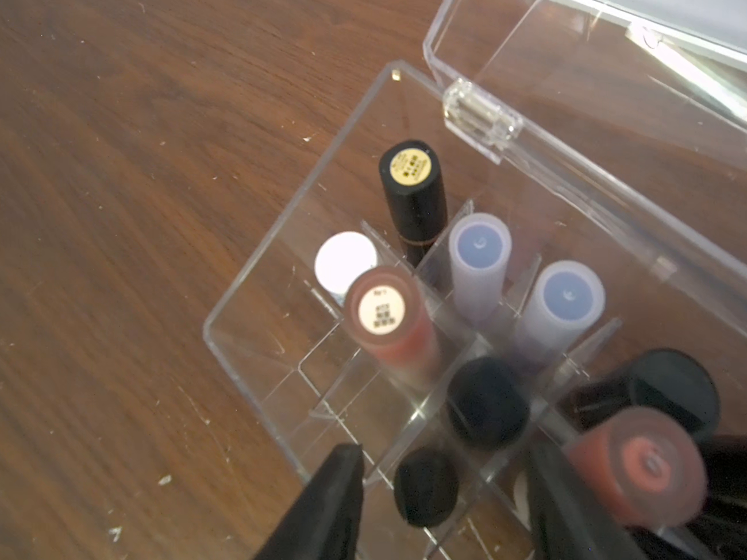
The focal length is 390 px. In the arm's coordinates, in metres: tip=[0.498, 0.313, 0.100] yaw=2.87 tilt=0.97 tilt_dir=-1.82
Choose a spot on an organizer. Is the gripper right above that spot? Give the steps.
Organizer: pixel (269, 281)
Going straight down, the gripper lands at: (436, 467)
Gap right in the image ≈ -0.088 m
Gap up in the image ≈ 0.081 m
Image right, in the arm's axes = (cos(yaw), sin(yaw)) = (cos(2.87), sin(2.87)) = (-0.963, 0.268)
Image up, in the arm's axes = (-sin(yaw), cos(yaw)) = (-0.268, -0.963)
Move = gap right × image right + gap up × image up = -0.088 × (-0.963, 0.268) + 0.081 × (-0.268, -0.963) = (0.063, -0.102) m
Target = tip + move = (0.498, 0.313) + (0.063, -0.102) = (0.561, 0.211) m
Length of the move = √(0.063² + (-0.102)²) = 0.120 m
Lined up (within 0.02 m)? 0.120 ≥ 0.02, so no
